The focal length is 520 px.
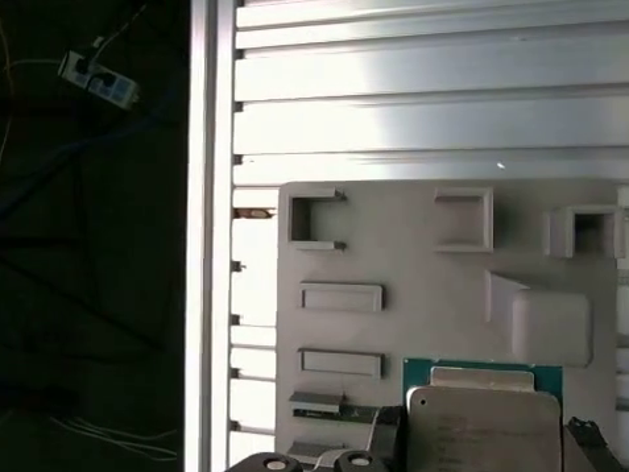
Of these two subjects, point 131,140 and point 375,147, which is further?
point 131,140

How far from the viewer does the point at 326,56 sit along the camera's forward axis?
1.206ft

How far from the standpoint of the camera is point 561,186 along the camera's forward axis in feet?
1.085

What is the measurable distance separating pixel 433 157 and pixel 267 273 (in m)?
0.139

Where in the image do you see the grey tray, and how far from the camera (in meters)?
[388, 253], 0.350 meters

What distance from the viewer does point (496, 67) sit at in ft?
1.126

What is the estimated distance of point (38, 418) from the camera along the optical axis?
1241mm

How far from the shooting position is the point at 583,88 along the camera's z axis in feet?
1.086

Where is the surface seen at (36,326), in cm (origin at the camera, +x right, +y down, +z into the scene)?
(-69.5, 22.6, 125.7)

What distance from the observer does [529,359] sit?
20.8 centimetres

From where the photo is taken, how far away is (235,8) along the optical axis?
380mm

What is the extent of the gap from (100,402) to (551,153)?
3.863 feet

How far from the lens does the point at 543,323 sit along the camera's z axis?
0.677 feet

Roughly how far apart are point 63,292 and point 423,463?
126.6cm

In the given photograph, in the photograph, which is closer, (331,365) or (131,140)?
(331,365)

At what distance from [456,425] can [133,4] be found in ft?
4.292

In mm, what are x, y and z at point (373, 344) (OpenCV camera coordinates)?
(39, 72, 349)
